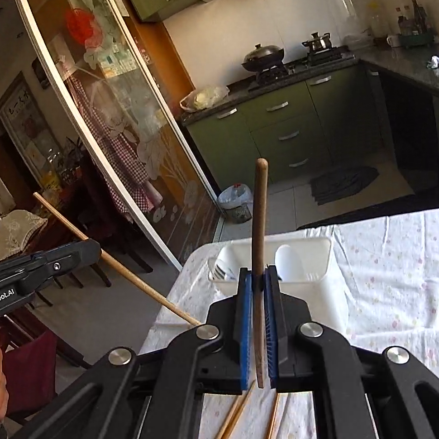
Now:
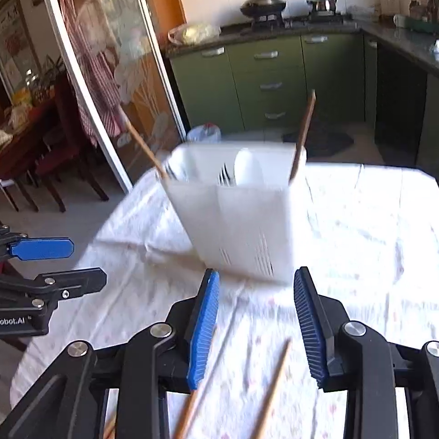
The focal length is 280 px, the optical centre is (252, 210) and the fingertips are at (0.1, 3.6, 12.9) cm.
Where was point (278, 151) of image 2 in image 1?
[312, 240]
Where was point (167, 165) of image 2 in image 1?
[216, 266]
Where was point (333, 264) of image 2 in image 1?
[373, 319]
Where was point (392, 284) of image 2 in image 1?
[426, 326]
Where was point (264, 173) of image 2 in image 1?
[303, 263]
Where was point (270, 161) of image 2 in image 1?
[307, 251]
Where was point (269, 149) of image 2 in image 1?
[305, 238]
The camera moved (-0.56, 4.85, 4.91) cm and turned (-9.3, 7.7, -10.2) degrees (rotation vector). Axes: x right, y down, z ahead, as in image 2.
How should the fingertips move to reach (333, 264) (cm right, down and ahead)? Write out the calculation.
Match in image 1: (373, 319)
Lens distortion: too large to triangulate
Depth by eye ≈ 33.8 cm
Right of the camera ≈ 10.2 cm
Down from the camera ≈ 6.8 cm
Offset = (right, down, depth) − fingertips = (10.2, 6.8, 33.8) − (0.1, 3.6, 12.9) = (10.1, 3.2, 20.9) cm
Is that point where the fingertips would close? no
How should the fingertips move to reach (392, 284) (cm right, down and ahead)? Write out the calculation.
Match in image 1: (426, 326)
Lens distortion: too large to triangulate
Depth by eye ≈ 29.7 cm
Right of the camera ≈ 16.8 cm
Down from the camera ≈ 8.9 cm
Offset = (right, down, depth) − fingertips = (16.8, 8.9, 29.7) − (0.1, 3.6, 12.9) = (16.7, 5.3, 16.8) cm
Is that point where the fingertips would close? no
